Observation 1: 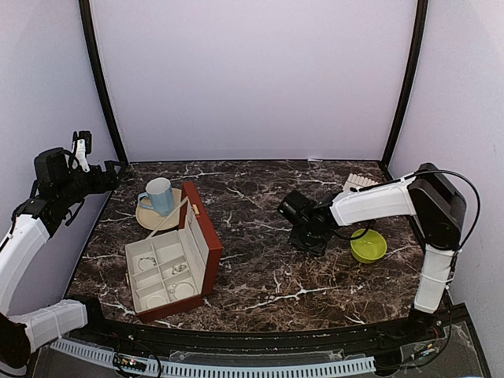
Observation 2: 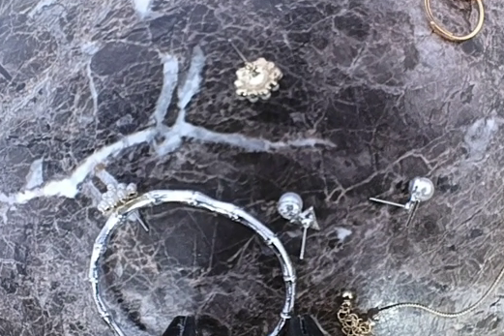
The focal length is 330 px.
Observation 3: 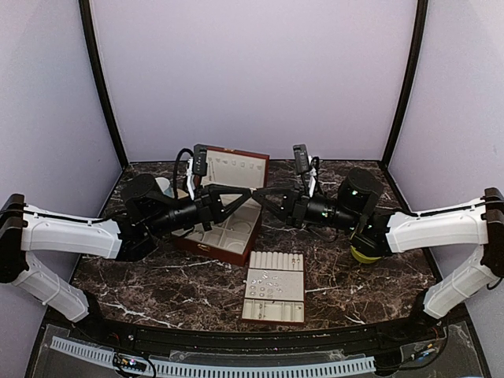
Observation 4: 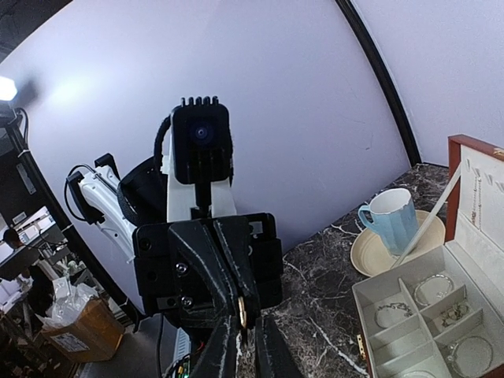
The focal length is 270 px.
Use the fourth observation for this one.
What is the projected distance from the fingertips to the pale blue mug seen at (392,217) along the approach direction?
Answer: Estimated 0.287 metres.
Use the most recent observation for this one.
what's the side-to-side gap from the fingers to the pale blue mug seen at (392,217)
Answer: Around 0.246 metres right.
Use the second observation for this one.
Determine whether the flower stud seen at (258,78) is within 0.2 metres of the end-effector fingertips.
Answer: yes
